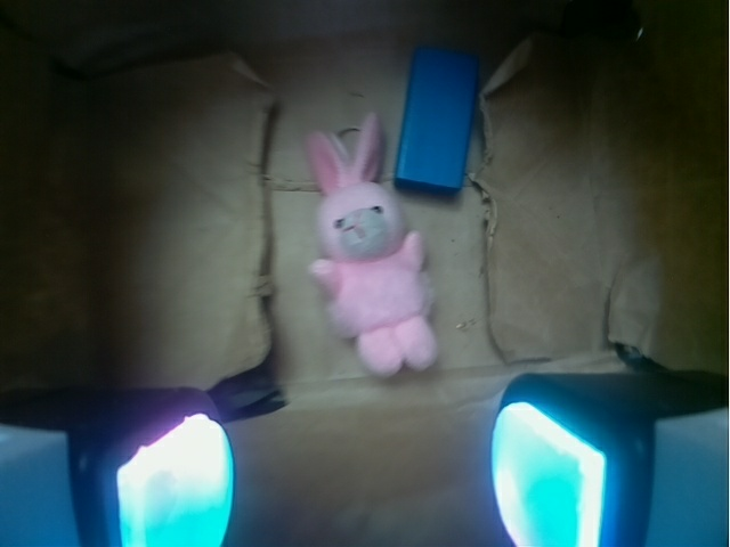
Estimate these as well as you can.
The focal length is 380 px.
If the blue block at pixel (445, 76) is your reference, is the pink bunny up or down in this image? down
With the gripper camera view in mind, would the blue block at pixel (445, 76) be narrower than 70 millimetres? yes
